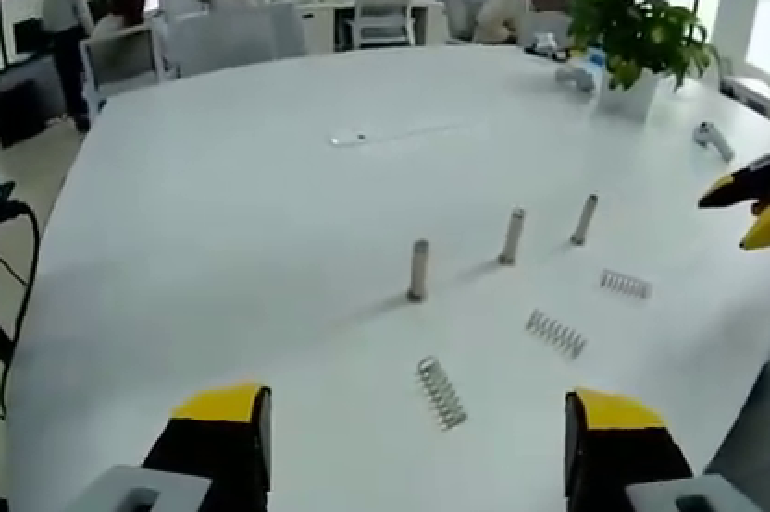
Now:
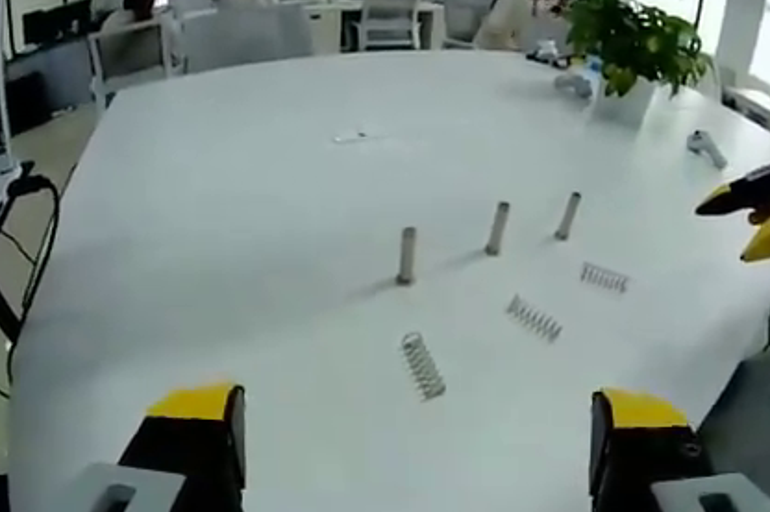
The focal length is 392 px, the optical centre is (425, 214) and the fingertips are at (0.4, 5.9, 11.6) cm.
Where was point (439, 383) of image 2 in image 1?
[460, 410]
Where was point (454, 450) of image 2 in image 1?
[478, 481]
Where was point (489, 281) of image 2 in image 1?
[506, 294]
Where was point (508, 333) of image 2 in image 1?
[529, 351]
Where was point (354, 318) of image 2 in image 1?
[363, 340]
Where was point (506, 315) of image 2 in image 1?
[526, 331]
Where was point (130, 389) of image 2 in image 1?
[128, 421]
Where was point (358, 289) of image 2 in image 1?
[365, 306]
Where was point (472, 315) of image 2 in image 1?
[490, 332]
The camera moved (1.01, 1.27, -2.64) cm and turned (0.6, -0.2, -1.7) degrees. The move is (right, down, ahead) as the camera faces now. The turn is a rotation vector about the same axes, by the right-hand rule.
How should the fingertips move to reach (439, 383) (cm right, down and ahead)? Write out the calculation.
In image 1: (460, 410)
Lens distortion: too large to triangulate
Estimated depth ≈ 27.2 cm
Right of the camera ≈ 1.1 cm
Down from the camera ≈ 12.6 cm
Offset = (right, down, depth) − fingertips = (1.1, 12.6, 27.2) − (0.4, 5.9, 11.6) = (0.7, 6.7, 15.6) cm
If I closed now, would that point be between the fingertips? no
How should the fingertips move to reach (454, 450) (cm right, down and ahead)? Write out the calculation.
In image 1: (478, 481)
Lens distortion: too large to triangulate
Estimated depth ≈ 22.8 cm
Right of the camera ≈ 2.0 cm
Down from the camera ≈ 15.8 cm
Offset = (right, down, depth) − fingertips = (2.0, 15.8, 22.8) − (0.4, 5.9, 11.6) = (1.6, 9.9, 11.2) cm
If I closed now, would that point be between the fingertips? no
